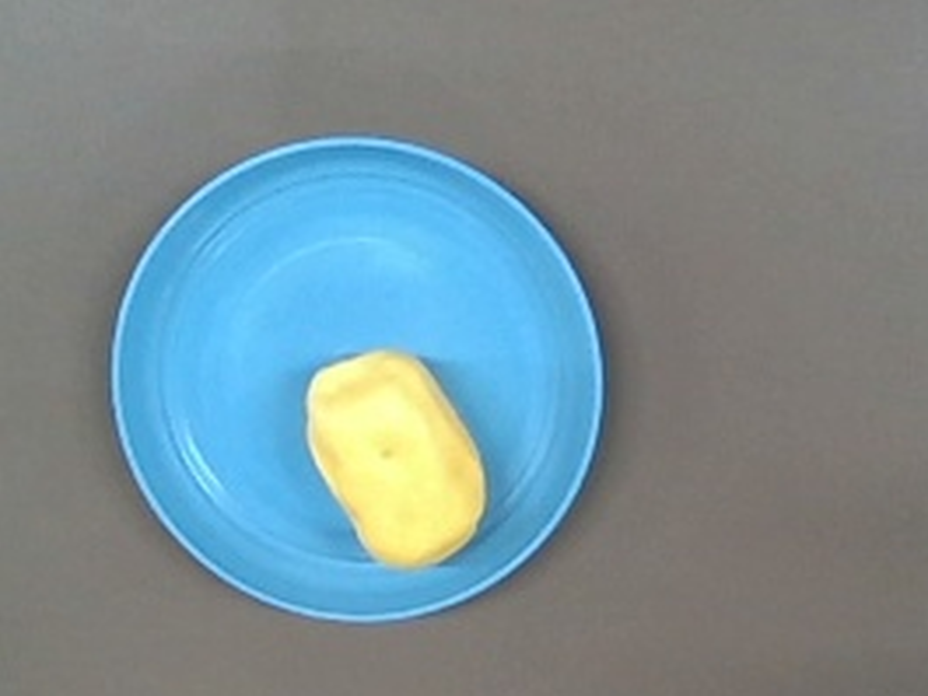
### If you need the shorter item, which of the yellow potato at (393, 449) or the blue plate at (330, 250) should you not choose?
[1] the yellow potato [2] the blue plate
2

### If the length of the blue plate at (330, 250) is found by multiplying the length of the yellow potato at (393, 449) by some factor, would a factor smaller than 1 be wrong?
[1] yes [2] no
1

